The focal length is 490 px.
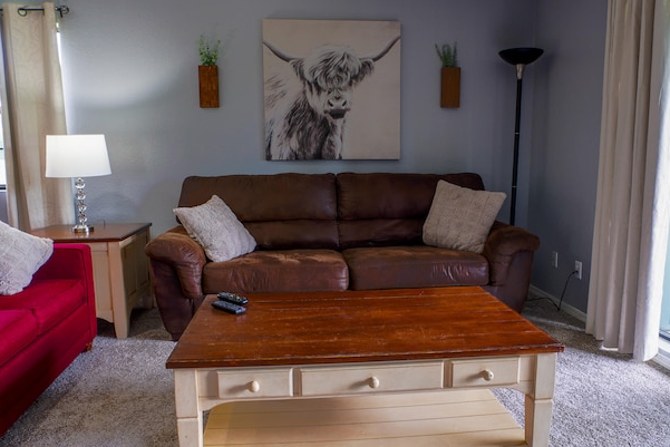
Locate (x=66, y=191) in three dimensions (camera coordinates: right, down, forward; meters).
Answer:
(-1.81, -0.22, 3.31)

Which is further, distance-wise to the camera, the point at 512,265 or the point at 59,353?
the point at 512,265

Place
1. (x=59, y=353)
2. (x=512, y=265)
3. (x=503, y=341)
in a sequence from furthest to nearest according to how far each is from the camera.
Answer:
1. (x=512, y=265)
2. (x=59, y=353)
3. (x=503, y=341)

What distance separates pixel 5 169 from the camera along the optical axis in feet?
11.0

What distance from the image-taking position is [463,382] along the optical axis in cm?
151

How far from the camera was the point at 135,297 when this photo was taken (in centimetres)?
305

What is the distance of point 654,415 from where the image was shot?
193 centimetres

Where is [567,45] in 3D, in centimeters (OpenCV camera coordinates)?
(152, -116, 321)

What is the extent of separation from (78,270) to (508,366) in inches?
80.2

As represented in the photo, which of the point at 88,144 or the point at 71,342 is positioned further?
the point at 88,144

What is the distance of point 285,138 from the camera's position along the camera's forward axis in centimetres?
349

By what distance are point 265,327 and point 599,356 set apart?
5.84 feet

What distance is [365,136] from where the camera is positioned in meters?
3.55

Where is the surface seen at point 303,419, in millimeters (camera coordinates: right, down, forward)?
(-106, 662, 1664)

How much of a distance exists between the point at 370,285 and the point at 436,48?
6.24 feet

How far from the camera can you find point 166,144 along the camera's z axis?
3.46 metres

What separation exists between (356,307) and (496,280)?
1176 mm

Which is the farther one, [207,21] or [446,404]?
[207,21]

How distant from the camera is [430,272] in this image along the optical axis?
8.93ft

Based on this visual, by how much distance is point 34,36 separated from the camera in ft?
10.4

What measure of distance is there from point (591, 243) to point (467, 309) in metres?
1.56

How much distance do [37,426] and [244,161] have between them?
6.93 ft

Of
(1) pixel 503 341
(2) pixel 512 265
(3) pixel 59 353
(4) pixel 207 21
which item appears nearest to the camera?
(1) pixel 503 341
